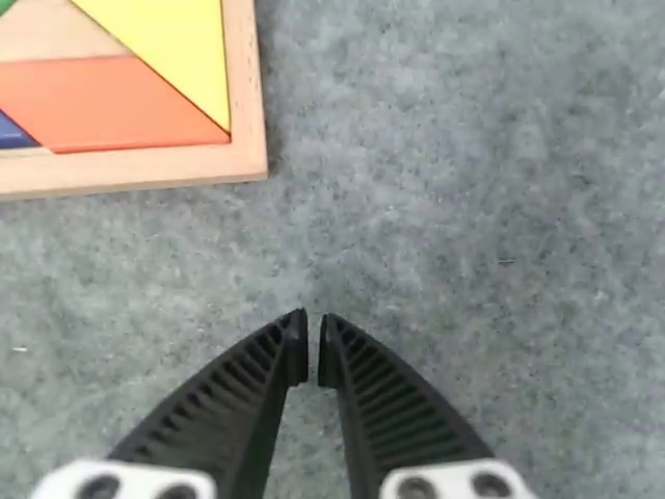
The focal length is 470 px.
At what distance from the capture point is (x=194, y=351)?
134mm

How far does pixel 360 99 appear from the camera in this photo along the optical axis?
144 millimetres

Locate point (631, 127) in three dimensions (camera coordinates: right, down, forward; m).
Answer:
(0.094, -0.036, 0.146)

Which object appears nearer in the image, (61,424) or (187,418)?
(187,418)

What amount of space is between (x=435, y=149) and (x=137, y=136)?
0.086m

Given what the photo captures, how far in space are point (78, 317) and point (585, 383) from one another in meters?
0.146

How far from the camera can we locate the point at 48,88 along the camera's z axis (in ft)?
0.422

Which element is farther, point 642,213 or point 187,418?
point 642,213

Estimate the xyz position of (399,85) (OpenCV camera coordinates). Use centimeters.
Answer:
(2.2, -4.8, 14.5)

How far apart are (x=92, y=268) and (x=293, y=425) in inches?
2.83

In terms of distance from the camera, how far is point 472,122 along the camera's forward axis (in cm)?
14.5

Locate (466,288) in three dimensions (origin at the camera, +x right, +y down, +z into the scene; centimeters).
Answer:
(4.1, 1.3, 13.9)

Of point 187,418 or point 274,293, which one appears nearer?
point 187,418

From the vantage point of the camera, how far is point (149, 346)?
0.437ft

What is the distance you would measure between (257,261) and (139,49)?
0.220 ft

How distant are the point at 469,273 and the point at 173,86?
100 millimetres

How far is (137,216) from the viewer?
0.448 feet

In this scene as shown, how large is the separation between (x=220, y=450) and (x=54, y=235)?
89 millimetres

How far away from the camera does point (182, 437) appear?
0.272ft

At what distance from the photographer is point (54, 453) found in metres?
0.129

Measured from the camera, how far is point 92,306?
0.438 feet
